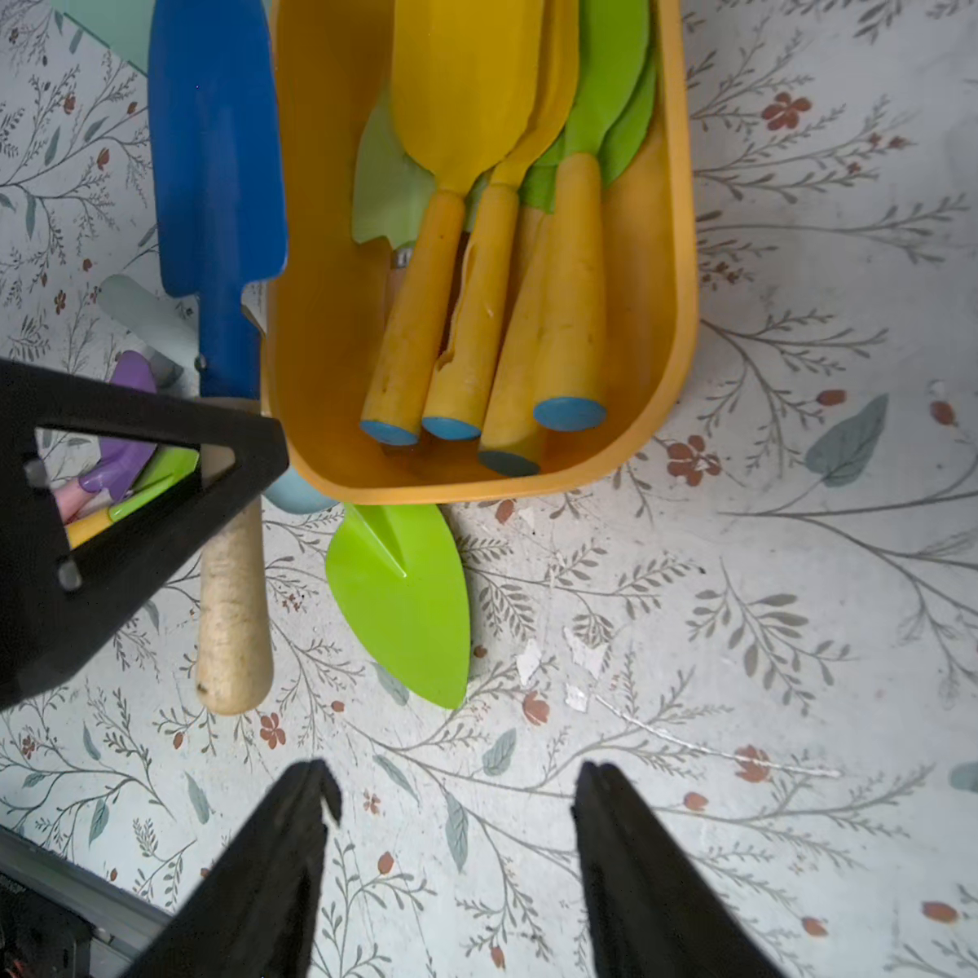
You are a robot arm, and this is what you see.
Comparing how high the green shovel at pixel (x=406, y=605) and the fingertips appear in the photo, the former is higher.
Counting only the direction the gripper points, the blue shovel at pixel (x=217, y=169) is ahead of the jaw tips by 12 cm.
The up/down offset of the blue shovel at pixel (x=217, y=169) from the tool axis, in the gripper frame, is 9 cm up.
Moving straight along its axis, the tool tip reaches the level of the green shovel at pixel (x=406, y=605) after 15 cm.
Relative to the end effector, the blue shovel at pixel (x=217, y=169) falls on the left.
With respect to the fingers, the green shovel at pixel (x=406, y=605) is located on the left.
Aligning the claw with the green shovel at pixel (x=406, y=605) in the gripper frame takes 3 cm left and 8 cm down.
